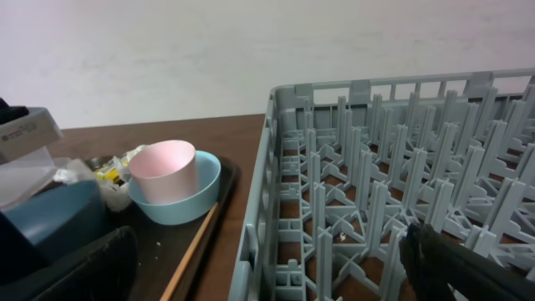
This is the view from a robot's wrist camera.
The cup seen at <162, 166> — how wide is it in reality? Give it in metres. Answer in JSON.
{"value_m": 0.066}
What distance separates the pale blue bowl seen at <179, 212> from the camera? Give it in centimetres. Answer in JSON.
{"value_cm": 31.2}
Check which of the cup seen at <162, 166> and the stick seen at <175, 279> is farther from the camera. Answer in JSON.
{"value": "cup"}
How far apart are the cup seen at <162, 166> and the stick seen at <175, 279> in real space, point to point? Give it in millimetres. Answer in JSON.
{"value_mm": 136}
